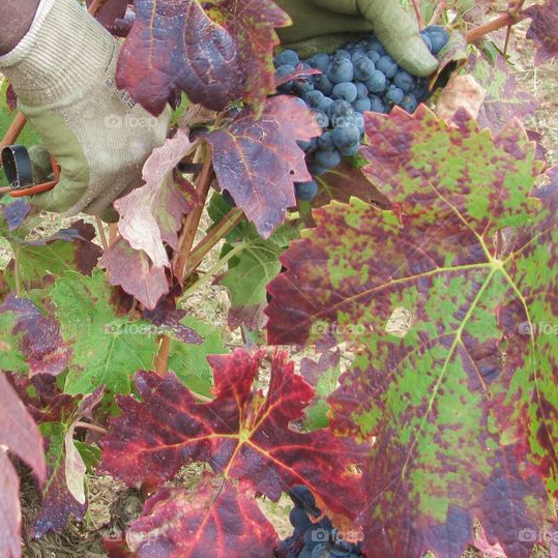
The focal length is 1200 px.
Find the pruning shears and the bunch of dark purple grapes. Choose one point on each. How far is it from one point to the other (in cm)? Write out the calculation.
Pruning shears: pixel (25, 172), depth ≈ 88.0 cm
Bunch of dark purple grapes: pixel (350, 95), depth ≈ 82.0 cm
Difference across the image ≈ 23.3 cm
Depth difference = 88.0 - 82.0 = 6.0 cm
Distance = √(difference across the image² + depth difference²) = √(23.3² + 6.0²) = 24.1 cm
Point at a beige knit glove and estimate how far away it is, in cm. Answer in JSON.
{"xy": [79, 106], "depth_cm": 87.5}
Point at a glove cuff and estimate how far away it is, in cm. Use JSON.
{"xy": [59, 52], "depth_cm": 86.1}
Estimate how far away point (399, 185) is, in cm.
71.8
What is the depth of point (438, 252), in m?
0.728
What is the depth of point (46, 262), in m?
1.074
